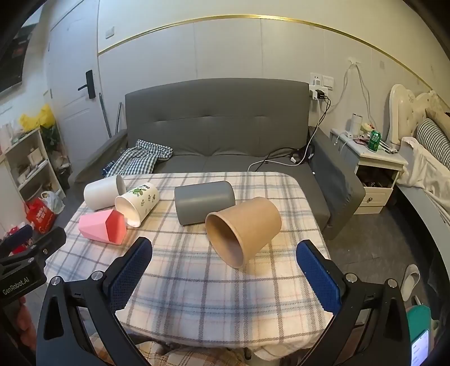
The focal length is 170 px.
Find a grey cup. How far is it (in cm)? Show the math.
Location: (194, 200)
Edges: (175, 206), (234, 197)
Size in the image = sqrt((234 - 175)^2 + (206 - 197)^2) = 60 px
Physical size: about 10.0 cm
Distance = focal length * physical size / size in the image = 170 * 10.0 / 60 = 28.3 cm
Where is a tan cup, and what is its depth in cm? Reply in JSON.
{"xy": [239, 230], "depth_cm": 20.2}
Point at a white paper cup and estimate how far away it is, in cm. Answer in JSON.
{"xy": [136, 203], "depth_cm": 28.4}
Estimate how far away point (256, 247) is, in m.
0.21
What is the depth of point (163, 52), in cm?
77.5
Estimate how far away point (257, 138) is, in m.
0.92
